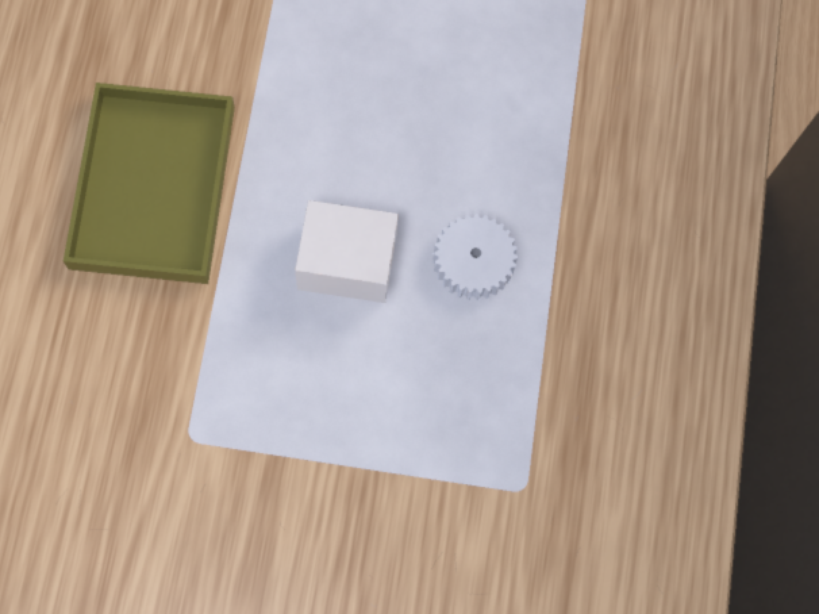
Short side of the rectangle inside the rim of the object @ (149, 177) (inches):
3.4 inches
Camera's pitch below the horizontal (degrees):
72 deg
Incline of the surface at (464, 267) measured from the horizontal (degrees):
0 deg
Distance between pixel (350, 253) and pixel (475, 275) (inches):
3.3 inches
